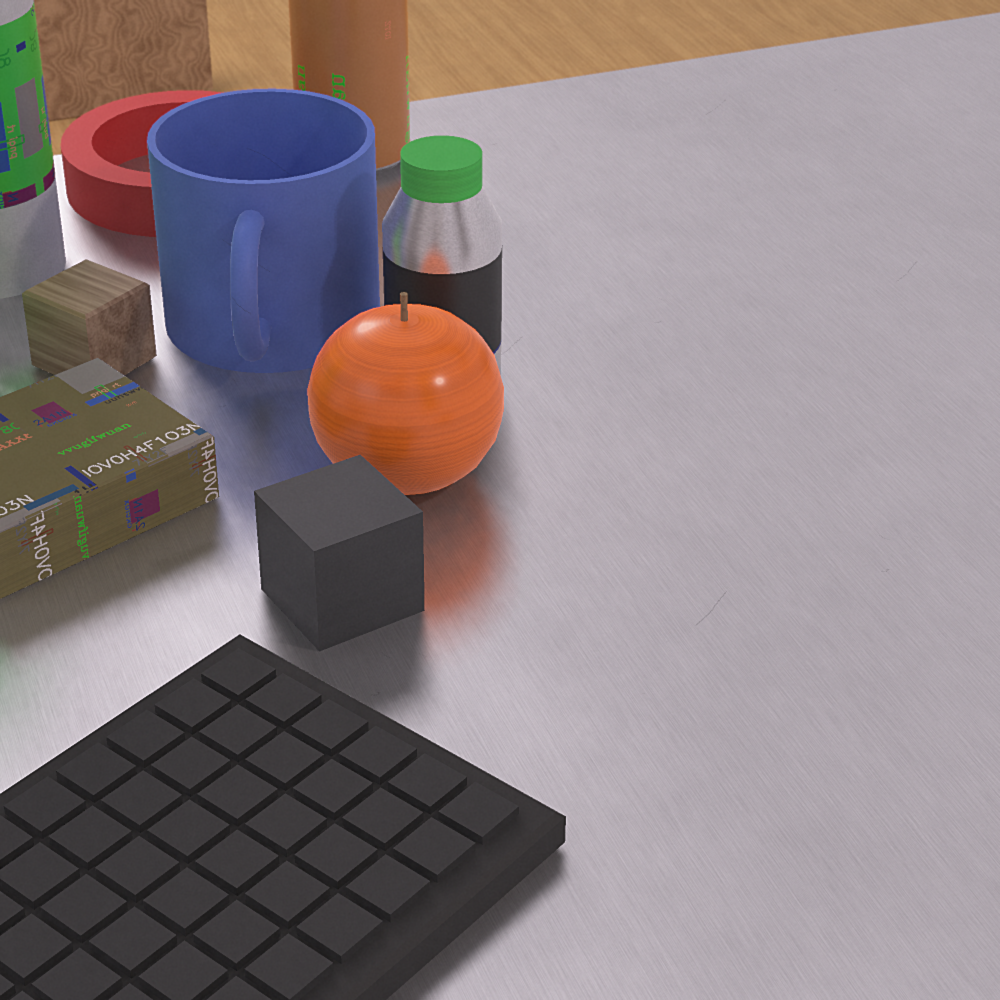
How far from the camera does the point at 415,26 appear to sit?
362.0 cm

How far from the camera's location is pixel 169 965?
20.88 inches

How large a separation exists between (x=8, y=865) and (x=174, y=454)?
191 mm

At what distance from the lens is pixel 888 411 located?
78.6cm

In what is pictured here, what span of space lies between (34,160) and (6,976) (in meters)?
0.404

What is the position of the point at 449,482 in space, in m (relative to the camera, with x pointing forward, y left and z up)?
(0.722, 0.018, 0.006)

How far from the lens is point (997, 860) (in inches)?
23.14

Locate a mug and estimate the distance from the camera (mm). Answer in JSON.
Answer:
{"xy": [264, 225], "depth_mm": 771}

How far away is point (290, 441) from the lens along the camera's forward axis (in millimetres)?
766

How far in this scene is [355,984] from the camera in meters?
0.530

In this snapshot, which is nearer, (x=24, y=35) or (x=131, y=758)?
(x=131, y=758)

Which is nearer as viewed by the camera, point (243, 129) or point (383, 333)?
point (383, 333)

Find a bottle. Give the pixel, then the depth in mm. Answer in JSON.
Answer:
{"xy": [445, 236], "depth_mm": 752}

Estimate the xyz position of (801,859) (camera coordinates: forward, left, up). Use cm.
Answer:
(58.8, -8.6, -10.2)

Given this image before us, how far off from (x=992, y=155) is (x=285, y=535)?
1.542 ft

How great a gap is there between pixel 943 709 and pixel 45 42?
2806 millimetres

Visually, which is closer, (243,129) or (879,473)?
(879,473)

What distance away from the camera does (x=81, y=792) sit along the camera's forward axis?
58.7 centimetres

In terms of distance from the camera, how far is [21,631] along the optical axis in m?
0.672
